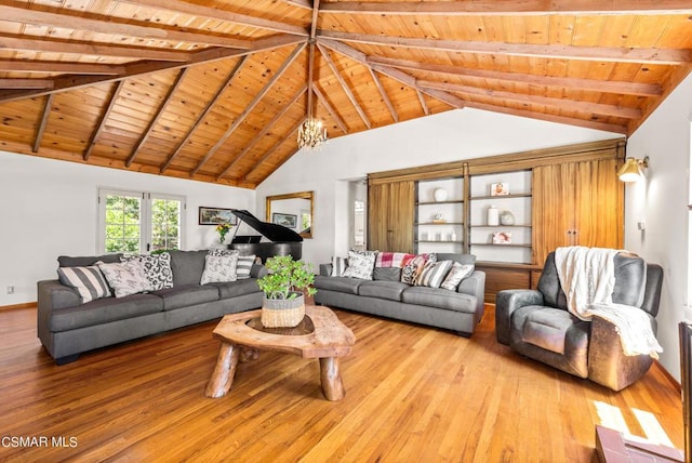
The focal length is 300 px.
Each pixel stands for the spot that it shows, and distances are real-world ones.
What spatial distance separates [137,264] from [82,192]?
3061mm

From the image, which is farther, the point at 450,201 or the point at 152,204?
the point at 152,204

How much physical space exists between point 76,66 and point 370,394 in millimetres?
4566

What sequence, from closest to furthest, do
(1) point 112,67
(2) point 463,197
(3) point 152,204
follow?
(1) point 112,67
(2) point 463,197
(3) point 152,204

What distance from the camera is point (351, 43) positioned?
3.89 metres

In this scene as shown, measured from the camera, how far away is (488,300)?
4727mm

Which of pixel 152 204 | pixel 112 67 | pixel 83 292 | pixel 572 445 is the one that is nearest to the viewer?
pixel 572 445

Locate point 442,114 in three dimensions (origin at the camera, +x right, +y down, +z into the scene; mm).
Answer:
(1679, -2035, 5188)

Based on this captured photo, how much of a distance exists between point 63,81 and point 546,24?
211 inches

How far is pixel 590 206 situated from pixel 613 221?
31 centimetres

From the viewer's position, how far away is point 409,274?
4273 millimetres

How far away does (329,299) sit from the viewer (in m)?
4.61

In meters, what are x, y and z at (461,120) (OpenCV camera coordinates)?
(1.92, -1.85, 4.99)

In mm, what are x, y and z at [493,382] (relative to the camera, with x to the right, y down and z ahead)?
(1182, 1208, 2395)

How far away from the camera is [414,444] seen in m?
1.70

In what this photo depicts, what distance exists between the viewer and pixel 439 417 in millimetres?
1942

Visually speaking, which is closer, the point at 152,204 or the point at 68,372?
the point at 68,372

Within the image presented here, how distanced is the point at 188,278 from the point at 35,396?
197 cm

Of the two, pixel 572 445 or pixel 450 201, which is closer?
pixel 572 445

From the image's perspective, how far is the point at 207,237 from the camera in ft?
23.6

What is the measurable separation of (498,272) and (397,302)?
1873mm

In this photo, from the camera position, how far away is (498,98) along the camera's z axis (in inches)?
157

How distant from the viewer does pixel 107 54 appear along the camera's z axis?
3.12 metres
